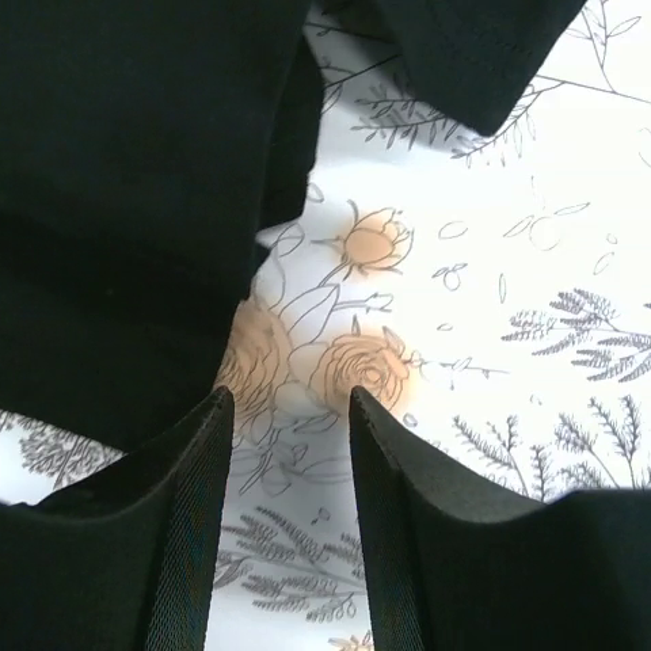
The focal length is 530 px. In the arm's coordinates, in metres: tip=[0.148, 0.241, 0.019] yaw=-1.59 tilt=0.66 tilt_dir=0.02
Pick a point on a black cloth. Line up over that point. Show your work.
Black cloth: at (79, 163)
Spot straight below the gripper: (291, 391)
Error right in the image ≈ -0.052 m
Error up in the image ≈ 0.063 m
Image right, in the arm's axes = (cos(yaw), sin(yaw)) = (cos(-1.59), sin(-1.59)) = (-0.019, -1.000)
Image up, in the arm's axes = (-sin(yaw), cos(yaw)) = (1.000, -0.019)
Move = error right × image right + error up × image up = -0.052 × (-0.019, -1.000) + 0.063 × (1.000, -0.019) = (0.064, 0.051) m
New position = tip + move = (0.148, 0.241) + (0.064, 0.051) = (0.212, 0.292) m
Length of the move = √(0.064² + 0.051²) = 0.082 m
Already lined up (within 0.02 m)? 0.082 ≥ 0.02, so no
